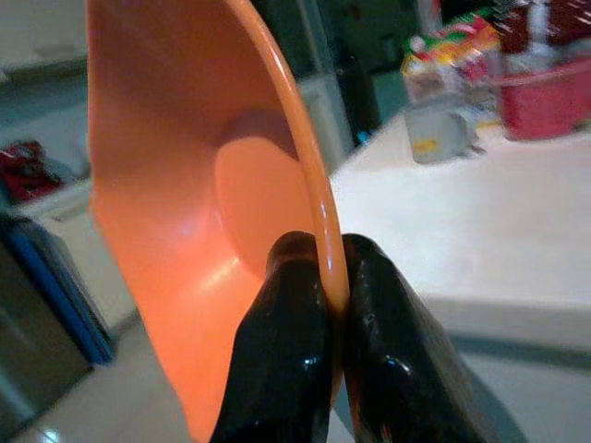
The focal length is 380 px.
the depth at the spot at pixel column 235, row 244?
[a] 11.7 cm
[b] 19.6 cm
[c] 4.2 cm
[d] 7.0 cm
[b] 19.6 cm
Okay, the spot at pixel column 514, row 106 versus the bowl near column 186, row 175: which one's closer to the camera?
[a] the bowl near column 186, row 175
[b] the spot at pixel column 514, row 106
[a] the bowl near column 186, row 175
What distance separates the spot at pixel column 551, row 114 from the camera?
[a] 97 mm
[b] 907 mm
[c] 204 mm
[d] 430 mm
[d] 430 mm
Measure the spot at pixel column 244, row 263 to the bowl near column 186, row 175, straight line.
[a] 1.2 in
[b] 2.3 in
[b] 2.3 in
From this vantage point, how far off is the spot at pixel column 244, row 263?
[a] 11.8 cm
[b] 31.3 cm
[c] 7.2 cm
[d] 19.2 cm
[d] 19.2 cm
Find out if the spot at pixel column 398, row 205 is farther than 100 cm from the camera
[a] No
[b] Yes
[a] No
